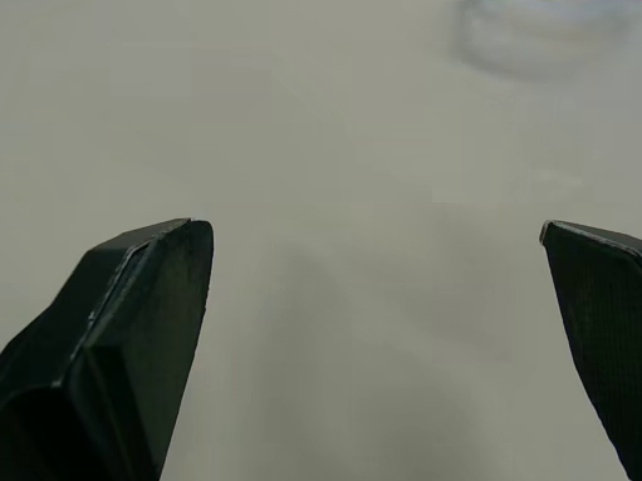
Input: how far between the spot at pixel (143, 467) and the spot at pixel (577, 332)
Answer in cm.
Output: 7.2
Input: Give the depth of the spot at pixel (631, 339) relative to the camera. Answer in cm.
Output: 6.7
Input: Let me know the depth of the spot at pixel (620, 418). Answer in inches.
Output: 2.7
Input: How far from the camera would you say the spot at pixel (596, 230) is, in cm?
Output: 8.5
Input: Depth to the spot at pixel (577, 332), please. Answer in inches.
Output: 3.2
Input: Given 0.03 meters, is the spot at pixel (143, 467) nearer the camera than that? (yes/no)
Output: No
